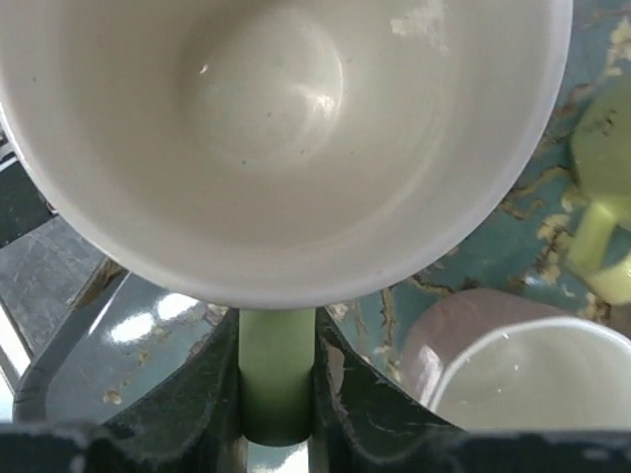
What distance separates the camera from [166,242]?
9.8 cm

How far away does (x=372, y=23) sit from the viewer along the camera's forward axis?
121 mm

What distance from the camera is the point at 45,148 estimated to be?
9.0 centimetres

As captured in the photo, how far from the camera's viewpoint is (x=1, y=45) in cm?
8.4

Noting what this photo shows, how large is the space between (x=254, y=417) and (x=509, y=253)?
22.0 cm

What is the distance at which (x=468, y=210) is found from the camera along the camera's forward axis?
93 millimetres

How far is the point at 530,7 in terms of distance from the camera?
91mm

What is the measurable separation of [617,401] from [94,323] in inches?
9.81

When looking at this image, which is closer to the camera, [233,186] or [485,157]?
[485,157]

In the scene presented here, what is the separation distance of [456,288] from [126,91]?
0.225 m

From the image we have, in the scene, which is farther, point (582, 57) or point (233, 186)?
point (582, 57)

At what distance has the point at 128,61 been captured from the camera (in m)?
0.113

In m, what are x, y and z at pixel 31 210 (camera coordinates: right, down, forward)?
(-0.168, -0.015, 0.328)

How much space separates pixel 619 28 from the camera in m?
0.297

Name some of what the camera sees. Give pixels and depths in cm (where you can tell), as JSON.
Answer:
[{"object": "cream mug", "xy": [271, 100], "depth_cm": 13.1}, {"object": "blossom-patterned teal tray", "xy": [530, 213], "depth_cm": 30.0}, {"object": "pink mug", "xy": [538, 385]}]

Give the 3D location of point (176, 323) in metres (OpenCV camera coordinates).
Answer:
(-0.076, 0.047, 0.306)

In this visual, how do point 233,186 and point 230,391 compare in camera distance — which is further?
point 233,186

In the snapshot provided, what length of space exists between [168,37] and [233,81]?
0.017m
